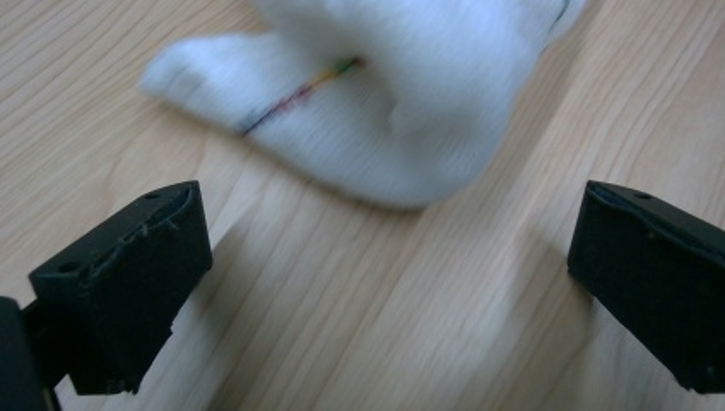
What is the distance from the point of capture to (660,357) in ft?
0.215

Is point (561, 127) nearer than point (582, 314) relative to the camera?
No

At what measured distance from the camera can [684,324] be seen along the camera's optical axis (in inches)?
2.40

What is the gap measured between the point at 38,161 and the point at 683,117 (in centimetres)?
19.2

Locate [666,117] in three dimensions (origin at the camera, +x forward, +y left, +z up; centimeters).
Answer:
(11.3, -9.3, 2.7)

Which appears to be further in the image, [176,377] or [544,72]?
[544,72]

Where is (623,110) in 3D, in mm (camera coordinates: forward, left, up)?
(113, -80, 29)

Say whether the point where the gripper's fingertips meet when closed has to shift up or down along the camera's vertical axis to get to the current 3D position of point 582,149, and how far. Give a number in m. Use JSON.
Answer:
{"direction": "up", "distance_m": 0.018}

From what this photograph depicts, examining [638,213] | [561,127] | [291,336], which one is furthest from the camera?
[561,127]

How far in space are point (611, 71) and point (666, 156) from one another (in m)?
0.033

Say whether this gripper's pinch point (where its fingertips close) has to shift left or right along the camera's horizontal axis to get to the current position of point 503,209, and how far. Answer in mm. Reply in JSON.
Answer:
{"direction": "right", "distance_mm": 28}

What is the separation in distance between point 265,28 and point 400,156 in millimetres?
68

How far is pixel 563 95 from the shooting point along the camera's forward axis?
0.116m

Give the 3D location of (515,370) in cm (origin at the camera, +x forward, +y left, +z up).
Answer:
(8.6, -3.5, -3.8)

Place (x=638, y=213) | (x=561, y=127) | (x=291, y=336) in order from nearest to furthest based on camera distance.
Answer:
(x=638, y=213) < (x=291, y=336) < (x=561, y=127)

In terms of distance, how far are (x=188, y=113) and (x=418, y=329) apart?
0.091 meters

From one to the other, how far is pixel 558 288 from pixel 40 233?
13.6 cm

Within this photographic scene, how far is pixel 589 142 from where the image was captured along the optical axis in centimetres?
10.9

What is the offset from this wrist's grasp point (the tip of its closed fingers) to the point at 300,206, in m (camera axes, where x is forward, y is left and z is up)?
(-0.010, 0.027, 0.002)

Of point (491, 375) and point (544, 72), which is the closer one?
point (491, 375)

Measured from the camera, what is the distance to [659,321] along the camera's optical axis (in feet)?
0.214

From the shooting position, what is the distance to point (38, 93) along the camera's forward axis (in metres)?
0.116

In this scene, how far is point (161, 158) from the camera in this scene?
10.7 centimetres

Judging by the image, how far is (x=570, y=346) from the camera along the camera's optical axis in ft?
0.288

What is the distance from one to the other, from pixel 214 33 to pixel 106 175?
0.192 ft

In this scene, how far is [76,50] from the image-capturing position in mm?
122

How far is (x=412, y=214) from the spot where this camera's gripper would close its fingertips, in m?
0.012
